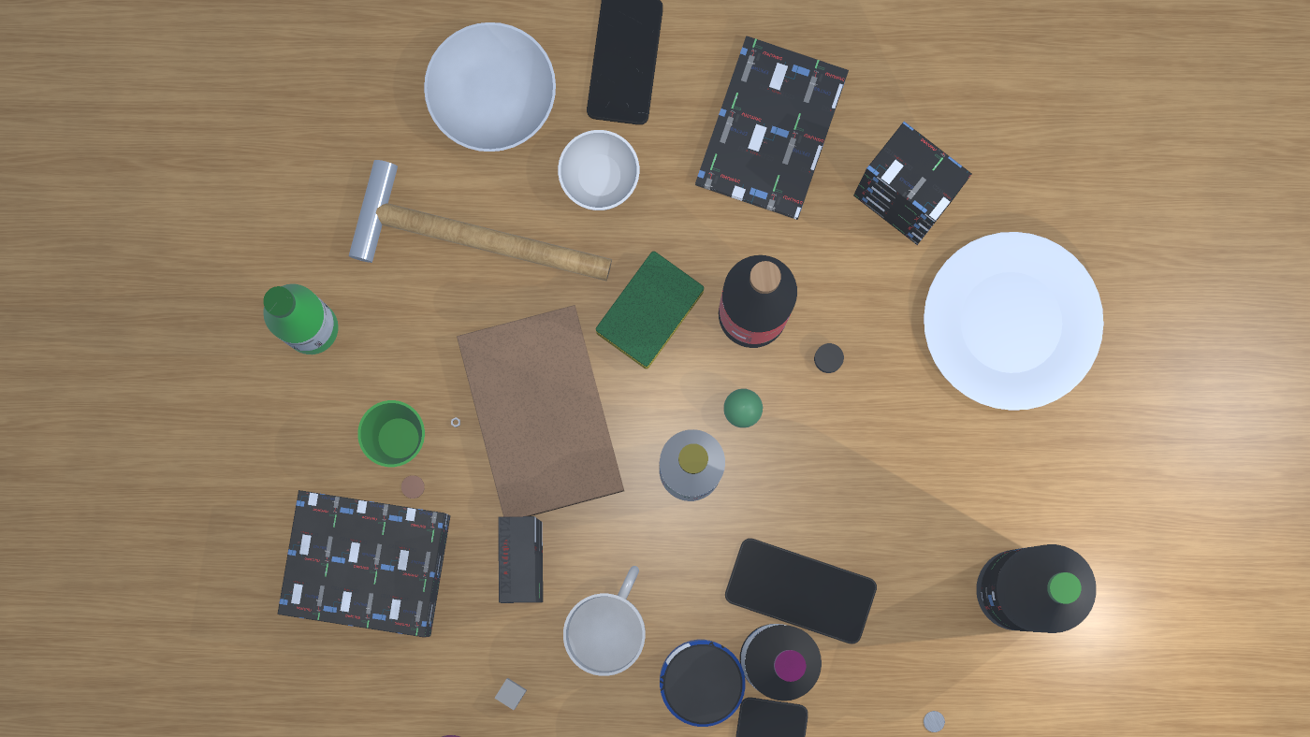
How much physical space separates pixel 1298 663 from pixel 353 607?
3.350ft

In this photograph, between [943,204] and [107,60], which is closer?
[943,204]

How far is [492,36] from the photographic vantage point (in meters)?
2.641

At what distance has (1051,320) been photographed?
262.4 cm

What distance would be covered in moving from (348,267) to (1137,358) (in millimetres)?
874

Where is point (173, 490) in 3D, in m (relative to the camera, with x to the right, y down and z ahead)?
(-0.526, 0.133, 2.609)

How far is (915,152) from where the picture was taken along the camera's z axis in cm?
247.6

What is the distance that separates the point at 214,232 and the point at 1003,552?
93.2cm

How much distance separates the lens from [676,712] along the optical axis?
8.094ft

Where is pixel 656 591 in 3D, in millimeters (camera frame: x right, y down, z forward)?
(2, 243, 2599)

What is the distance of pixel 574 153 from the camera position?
8.629ft

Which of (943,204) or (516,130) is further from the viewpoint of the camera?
(516,130)

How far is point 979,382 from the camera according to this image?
2.609 metres

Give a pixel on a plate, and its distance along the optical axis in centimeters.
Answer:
(1013, 321), 262.4 centimeters

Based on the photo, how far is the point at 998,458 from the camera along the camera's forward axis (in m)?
2.613

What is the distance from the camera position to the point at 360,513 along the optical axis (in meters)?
2.529

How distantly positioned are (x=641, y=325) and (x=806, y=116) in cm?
29.7
